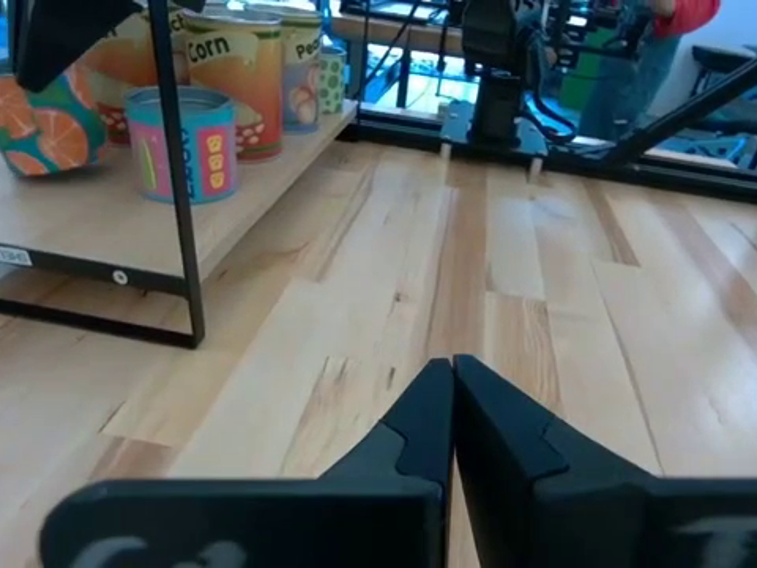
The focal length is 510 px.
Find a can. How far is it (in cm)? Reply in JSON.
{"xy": [234, 38], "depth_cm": 33.7}
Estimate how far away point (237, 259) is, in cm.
35.5
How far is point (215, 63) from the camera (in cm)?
34.4
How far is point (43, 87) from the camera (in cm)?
28.7
